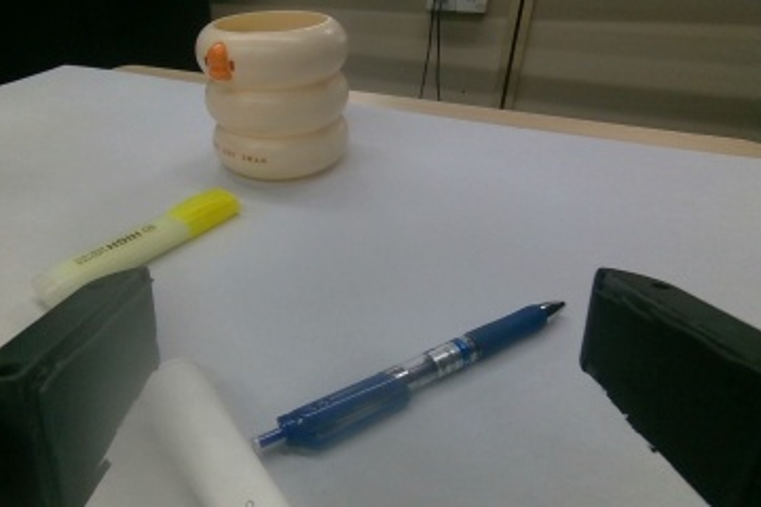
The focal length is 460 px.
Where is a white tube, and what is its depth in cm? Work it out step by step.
Pixel: (203, 444)
Endpoints: (178, 466), (236, 427)
Size in pixels = √((236 - 178)² + (466 - 427)²) = 70 px
True size ≈ 2.2 cm
Distance = focal length · true size / size in pixels = 460 · 2.2 / 70 = 14.5 cm
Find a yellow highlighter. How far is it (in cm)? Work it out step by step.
Pixel: (195, 216)
Endpoints: (39, 295), (236, 196)
Size in pixels = √((236 - 39)² + (295 - 196)²) = 220 px
True size ≈ 12.1 cm
Distance = focal length · true size / size in pixels = 460 · 12.1 / 220 = 25.3 cm
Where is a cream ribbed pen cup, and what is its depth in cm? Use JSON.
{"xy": [269, 51], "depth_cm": 27.2}
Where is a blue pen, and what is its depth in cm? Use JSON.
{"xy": [339, 415], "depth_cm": 16.6}
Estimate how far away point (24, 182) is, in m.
0.340
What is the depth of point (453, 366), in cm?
18.4
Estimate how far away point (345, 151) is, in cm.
36.5
